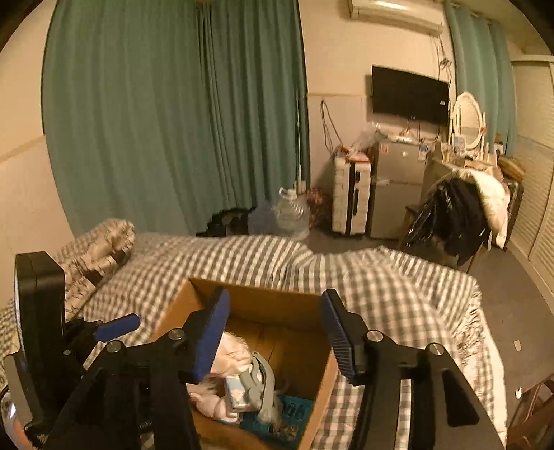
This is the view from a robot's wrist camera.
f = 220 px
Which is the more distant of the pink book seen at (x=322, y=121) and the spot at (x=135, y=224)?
not in frame
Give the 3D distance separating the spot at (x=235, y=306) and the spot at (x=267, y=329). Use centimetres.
6.4
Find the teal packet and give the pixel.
(x=280, y=421)
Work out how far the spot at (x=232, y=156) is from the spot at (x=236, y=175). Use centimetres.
19.9
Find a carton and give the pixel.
(x=236, y=393)
